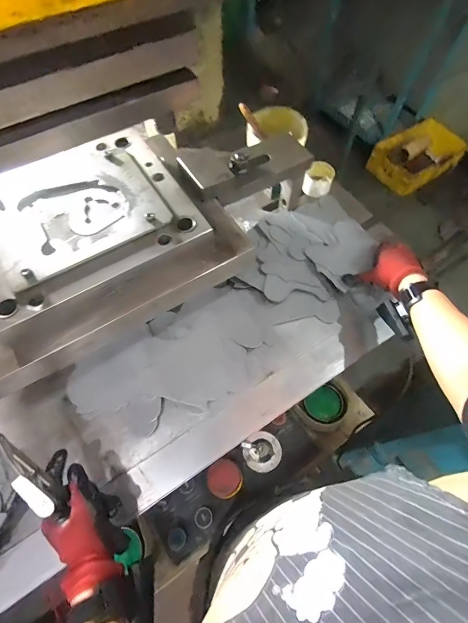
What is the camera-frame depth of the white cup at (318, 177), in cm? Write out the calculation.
Edge pixels: (317, 160), (317, 198)
Actual size across the line of sight ≈ 8.8 cm
Size in pixels = 198 - 160 = 38 px
Focal length ≈ 330 px
Depth = focal length * actual size / size in pixels = 330 * 8.8 / 38 = 76.4 cm
